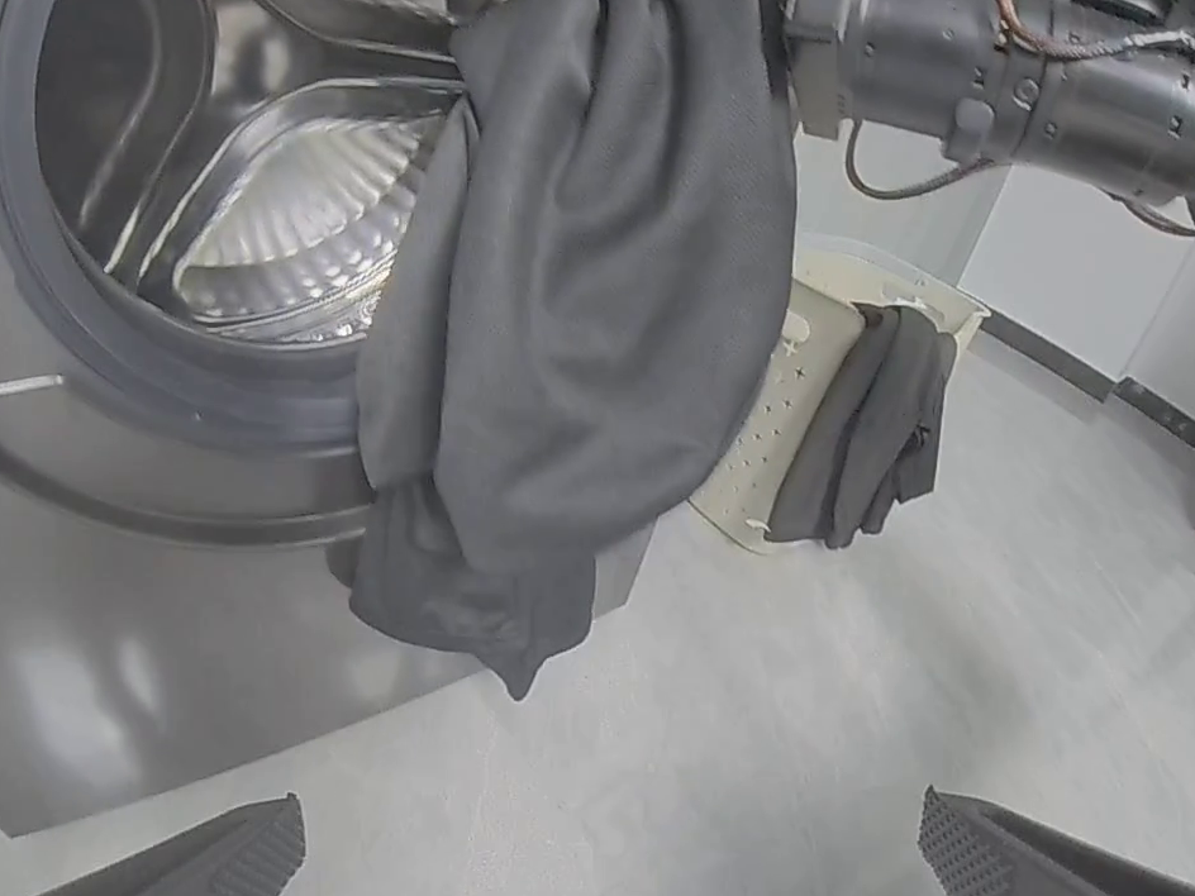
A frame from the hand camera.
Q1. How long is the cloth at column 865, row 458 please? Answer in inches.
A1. 10.8 in.

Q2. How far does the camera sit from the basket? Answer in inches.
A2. 38.9 in.

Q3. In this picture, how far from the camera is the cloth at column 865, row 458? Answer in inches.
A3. 26.6 in.

